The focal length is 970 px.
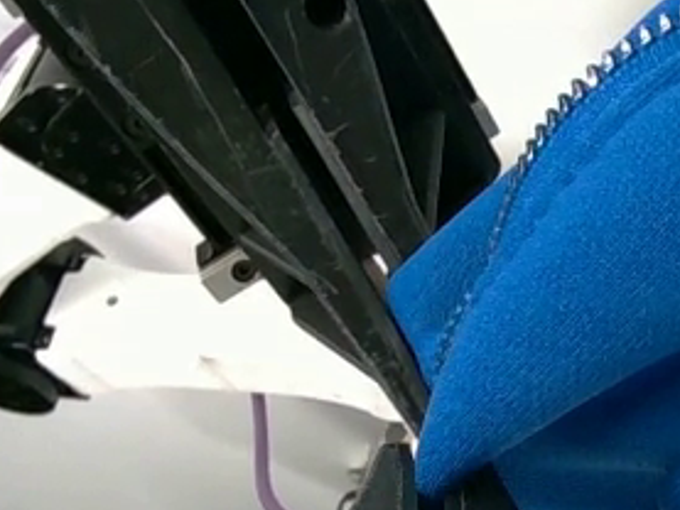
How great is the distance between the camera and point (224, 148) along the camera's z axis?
182 millimetres

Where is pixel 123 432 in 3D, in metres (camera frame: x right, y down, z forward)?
(-0.293, 0.245, 1.347)

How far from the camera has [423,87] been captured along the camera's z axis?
0.699 feet

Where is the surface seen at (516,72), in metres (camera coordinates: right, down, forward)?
(0.143, -0.147, 0.779)

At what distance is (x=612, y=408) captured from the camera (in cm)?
14.0

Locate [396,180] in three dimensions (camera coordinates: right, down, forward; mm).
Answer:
(10, -13, 175)

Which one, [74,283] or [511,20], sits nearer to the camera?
[74,283]

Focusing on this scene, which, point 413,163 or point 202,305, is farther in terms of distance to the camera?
point 202,305

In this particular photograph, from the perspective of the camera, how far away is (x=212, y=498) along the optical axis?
1432 mm

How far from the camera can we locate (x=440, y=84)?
0.215 meters

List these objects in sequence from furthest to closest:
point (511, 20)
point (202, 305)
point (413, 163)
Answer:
1. point (511, 20)
2. point (202, 305)
3. point (413, 163)

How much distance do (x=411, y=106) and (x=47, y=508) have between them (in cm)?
151.2

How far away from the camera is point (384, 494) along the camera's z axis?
0.116m

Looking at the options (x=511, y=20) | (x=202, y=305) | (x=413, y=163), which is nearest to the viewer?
(x=413, y=163)

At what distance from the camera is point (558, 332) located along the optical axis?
0.408ft

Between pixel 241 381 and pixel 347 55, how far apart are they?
333 millimetres

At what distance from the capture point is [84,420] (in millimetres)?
1353

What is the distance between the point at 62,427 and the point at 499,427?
134.0cm

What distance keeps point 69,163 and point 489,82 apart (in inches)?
19.91

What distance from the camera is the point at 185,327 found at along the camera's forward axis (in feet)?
1.628

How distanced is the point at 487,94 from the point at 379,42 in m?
0.617

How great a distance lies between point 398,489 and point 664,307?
42mm
